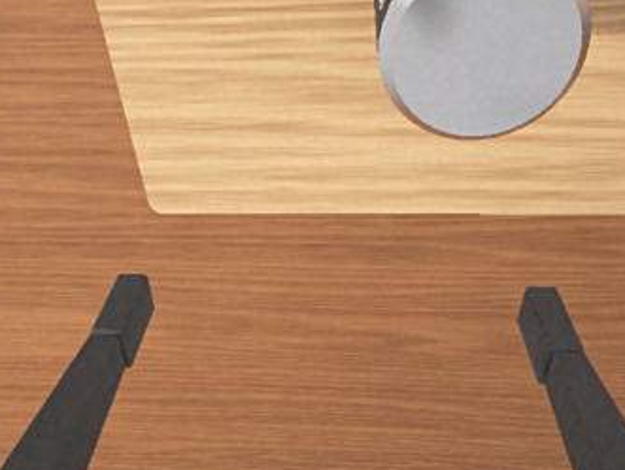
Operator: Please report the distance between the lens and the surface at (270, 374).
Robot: Approx. 48.2cm
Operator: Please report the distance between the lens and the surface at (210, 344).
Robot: Approx. 46.3cm
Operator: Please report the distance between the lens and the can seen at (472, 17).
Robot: Approx. 16.7cm
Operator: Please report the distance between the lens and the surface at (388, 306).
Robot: Approx. 42.2cm
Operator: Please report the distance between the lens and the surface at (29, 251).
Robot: Approx. 41.3cm
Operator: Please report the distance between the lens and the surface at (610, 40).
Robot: Approx. 28.6cm
